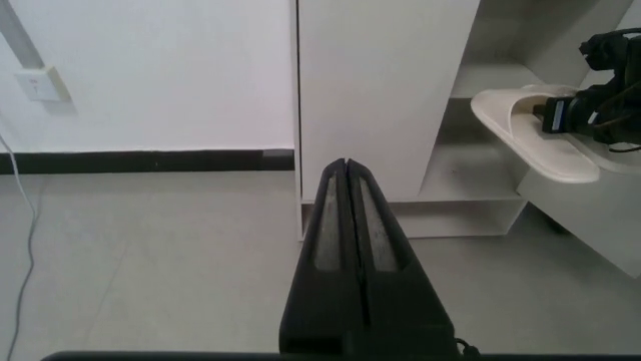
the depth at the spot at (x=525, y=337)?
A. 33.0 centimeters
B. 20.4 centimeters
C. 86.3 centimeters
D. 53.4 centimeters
D. 53.4 centimeters

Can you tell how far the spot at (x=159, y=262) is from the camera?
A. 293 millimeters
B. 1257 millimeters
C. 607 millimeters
C. 607 millimeters

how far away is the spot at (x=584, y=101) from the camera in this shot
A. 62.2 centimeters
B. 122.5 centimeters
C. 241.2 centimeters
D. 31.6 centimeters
D. 31.6 centimeters

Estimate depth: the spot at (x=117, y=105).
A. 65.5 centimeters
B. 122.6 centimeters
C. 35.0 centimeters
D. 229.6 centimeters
A. 65.5 centimeters

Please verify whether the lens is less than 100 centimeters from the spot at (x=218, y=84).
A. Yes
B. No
A. Yes

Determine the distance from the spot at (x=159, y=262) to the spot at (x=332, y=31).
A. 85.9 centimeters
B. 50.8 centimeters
B. 50.8 centimeters

